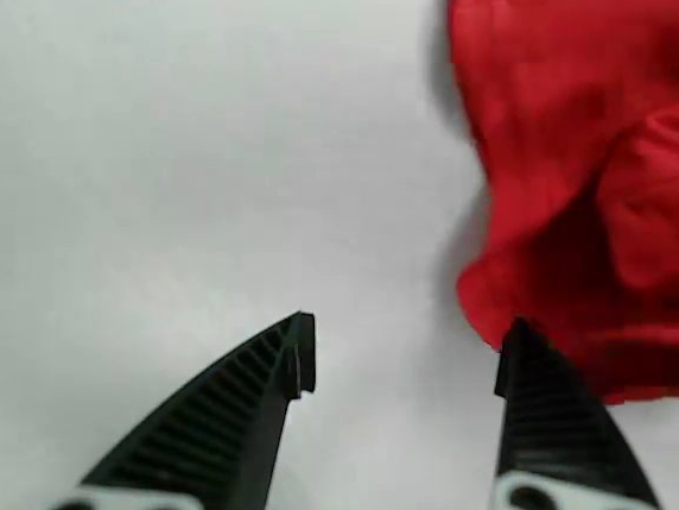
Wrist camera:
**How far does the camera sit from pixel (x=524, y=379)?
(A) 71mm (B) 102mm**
(B) 102mm

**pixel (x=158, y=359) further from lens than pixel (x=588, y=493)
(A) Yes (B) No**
(A) Yes

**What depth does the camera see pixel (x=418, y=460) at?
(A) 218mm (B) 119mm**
(A) 218mm

